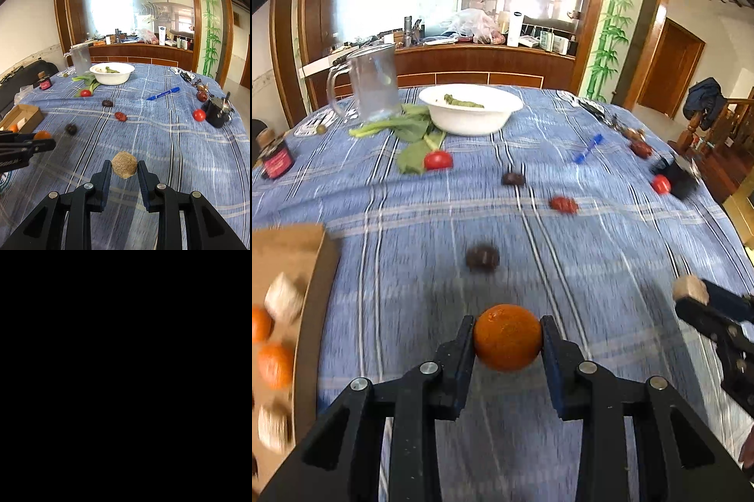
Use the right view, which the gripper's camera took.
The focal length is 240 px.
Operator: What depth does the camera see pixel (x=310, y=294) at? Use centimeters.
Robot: Approx. 12.9 cm.
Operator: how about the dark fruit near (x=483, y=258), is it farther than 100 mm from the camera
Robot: Yep.
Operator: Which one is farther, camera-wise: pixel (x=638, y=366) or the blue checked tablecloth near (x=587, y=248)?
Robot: The blue checked tablecloth near (x=587, y=248).
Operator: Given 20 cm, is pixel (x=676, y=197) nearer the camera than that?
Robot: Nope.
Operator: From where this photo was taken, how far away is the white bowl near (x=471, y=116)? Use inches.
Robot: Approx. 10.6 in.
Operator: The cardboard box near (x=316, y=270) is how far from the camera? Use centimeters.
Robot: Approx. 14.0 cm.
